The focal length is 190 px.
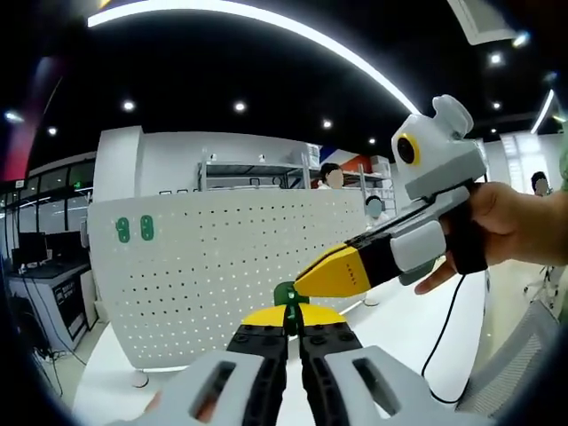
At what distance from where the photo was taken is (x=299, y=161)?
304.6cm

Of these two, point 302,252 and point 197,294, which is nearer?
point 197,294

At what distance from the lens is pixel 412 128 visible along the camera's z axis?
0.110 metres

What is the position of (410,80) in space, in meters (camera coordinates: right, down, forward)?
(1.992, -2.243, 1.961)

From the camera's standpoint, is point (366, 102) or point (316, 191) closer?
point (316, 191)

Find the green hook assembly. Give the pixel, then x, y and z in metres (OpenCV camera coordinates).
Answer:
[286, 295], at (-0.002, 0.055, 0.124)

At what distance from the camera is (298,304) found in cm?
11.7

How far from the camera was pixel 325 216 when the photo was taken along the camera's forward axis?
1.556 feet

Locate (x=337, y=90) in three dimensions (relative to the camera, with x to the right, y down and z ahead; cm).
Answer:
(79.2, -205.6, 248.6)

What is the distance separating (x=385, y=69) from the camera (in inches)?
72.12

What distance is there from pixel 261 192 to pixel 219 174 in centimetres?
240.6

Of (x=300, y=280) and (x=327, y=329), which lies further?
(x=300, y=280)

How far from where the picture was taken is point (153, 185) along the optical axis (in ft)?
7.067

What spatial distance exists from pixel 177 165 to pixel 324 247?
2.710m

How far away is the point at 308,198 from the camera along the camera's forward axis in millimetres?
449

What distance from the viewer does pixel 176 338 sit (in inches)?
10.47

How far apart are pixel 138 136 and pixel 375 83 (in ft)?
12.136

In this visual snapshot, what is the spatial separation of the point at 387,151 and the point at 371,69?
406.1 centimetres
